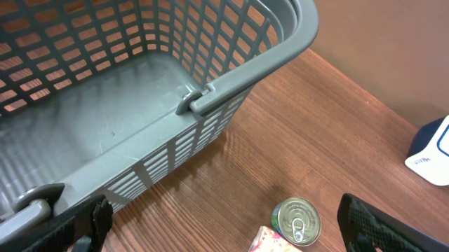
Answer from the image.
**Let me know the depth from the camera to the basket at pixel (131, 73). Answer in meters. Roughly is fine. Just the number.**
0.44

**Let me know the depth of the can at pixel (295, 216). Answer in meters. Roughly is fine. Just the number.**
0.37

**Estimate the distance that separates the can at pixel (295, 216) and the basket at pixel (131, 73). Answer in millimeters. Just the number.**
392

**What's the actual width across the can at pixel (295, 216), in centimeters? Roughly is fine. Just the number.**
8

